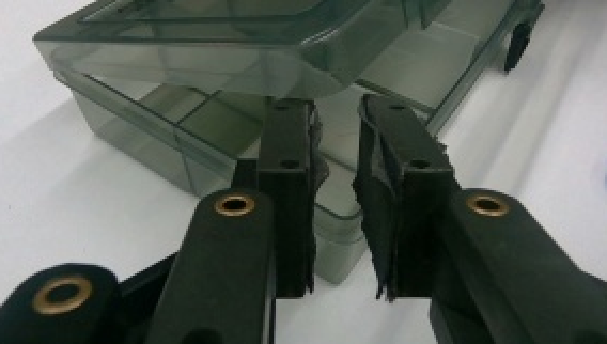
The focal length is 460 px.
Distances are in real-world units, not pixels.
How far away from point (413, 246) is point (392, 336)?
0.067 meters

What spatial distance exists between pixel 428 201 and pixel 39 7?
0.273 metres

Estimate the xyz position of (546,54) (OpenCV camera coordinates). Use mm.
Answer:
(126, -61, 237)

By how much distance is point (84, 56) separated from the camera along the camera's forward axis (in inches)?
6.15

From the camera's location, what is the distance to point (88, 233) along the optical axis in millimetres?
164

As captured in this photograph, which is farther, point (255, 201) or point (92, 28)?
point (92, 28)

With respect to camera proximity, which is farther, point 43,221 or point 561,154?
point 561,154

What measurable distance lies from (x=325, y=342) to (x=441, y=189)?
0.078 metres

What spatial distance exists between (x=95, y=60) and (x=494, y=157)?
0.156 meters

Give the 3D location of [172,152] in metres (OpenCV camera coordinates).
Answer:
(-0.044, -0.007, 0.156)

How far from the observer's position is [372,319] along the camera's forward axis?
14.4cm

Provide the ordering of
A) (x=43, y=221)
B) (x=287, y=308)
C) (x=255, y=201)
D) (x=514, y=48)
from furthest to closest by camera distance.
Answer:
(x=514, y=48) > (x=43, y=221) > (x=287, y=308) > (x=255, y=201)

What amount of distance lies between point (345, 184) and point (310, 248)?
9.2 centimetres

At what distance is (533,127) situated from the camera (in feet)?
0.657

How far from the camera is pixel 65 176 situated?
0.594ft

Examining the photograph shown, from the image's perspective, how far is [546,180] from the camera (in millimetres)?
181

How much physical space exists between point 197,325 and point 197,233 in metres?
0.017

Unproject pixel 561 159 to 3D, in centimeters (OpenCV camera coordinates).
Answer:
(10.5, -0.5, 18.8)

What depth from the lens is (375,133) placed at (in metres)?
0.097

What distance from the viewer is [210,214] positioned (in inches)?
2.76

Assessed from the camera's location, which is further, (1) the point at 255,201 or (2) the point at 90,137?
(2) the point at 90,137

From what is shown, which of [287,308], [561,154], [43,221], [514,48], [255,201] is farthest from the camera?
[514,48]

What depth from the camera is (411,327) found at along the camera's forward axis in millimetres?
142
